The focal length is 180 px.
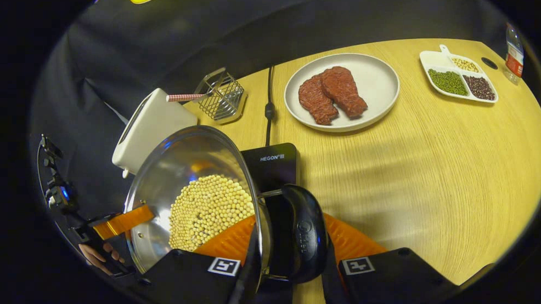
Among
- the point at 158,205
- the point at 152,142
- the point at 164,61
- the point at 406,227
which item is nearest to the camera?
the point at 406,227

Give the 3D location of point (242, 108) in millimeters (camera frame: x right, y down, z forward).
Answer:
(-67, -115, 395)

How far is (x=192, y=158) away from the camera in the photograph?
241 millimetres

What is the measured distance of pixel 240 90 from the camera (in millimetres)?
403

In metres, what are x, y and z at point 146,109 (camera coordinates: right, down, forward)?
(-0.280, -0.100, 0.311)

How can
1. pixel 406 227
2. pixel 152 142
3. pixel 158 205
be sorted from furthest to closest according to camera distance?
1. pixel 152 142
2. pixel 158 205
3. pixel 406 227

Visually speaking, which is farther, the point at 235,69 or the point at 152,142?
the point at 235,69

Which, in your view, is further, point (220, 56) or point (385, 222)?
point (220, 56)

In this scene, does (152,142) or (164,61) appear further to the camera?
(164,61)

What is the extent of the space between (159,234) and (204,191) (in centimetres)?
13.7

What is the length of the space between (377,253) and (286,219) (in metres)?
0.11

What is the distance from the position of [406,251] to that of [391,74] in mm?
300

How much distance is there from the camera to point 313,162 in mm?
254

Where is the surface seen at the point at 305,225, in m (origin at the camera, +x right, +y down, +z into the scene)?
(0.020, 0.050, 0.094)

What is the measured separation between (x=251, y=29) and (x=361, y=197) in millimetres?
484

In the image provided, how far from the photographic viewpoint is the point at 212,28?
342 mm

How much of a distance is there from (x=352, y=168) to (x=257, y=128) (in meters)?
0.20

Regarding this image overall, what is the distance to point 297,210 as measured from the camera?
0.10 metres

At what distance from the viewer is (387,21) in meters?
0.25

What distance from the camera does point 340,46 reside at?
14.21 inches

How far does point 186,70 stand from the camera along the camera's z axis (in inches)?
18.78

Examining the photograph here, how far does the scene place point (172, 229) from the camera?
0.23m

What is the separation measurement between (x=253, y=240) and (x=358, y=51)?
18.68 inches
